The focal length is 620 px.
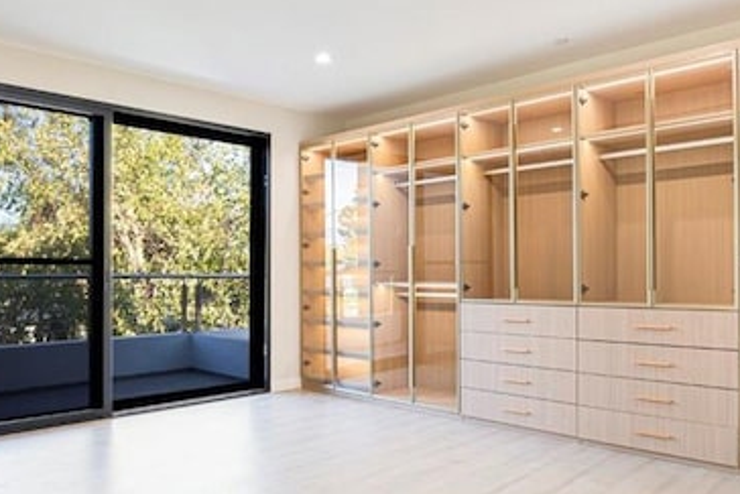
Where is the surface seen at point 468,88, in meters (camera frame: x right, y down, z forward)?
(0.87, -1.41, 5.67)

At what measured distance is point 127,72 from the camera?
5035mm

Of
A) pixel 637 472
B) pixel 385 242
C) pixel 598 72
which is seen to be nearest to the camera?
pixel 637 472

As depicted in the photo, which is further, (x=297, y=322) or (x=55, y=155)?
(x=297, y=322)

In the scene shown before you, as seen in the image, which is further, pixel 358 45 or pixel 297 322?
pixel 297 322

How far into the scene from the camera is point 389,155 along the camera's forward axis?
5.84 m

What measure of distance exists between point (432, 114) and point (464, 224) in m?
0.98

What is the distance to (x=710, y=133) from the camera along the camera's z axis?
13.8 feet

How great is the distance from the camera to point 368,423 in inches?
191

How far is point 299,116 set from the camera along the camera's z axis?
6427 millimetres

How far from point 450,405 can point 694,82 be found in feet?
9.78

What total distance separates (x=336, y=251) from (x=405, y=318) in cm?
97

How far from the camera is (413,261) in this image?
5.67m

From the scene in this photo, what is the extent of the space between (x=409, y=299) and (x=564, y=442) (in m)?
1.82

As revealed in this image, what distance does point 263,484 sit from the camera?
337 cm

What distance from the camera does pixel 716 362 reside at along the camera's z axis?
3876 mm

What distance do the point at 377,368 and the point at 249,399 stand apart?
4.02 feet

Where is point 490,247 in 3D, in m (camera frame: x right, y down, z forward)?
(0.98, 0.01, 5.20)

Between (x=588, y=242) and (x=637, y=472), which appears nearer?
(x=637, y=472)

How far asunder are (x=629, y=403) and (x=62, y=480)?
355cm

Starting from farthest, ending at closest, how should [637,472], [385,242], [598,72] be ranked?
[385,242], [598,72], [637,472]

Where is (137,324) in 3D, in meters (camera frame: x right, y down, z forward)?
(-2.32, 0.77, 6.00)

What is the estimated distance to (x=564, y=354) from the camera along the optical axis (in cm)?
452
